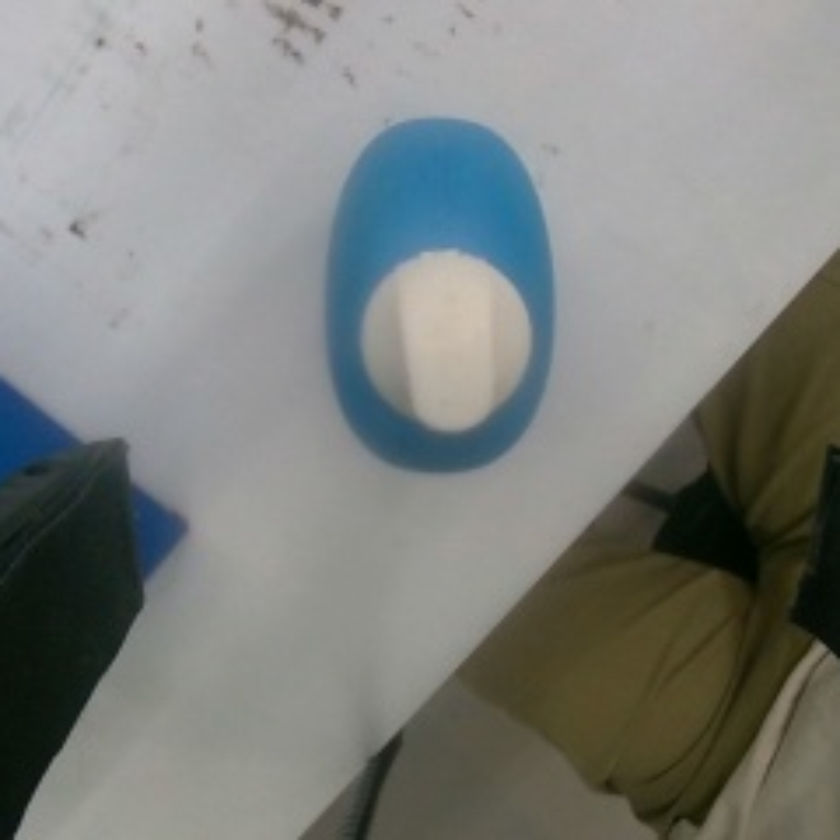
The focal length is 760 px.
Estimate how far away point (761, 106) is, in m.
0.312
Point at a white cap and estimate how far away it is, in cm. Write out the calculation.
Location: (446, 323)
Opposite edges: (385, 398), (506, 277)
Apparent size = √((506 - 385)² + (398 - 277)²) = 171 px
True size ≈ 3.3 cm
Depth = focal length × true size / apparent size = 760 × 3.3 / 171 = 14.7 cm
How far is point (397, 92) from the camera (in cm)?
31.3
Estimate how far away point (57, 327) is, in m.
0.333
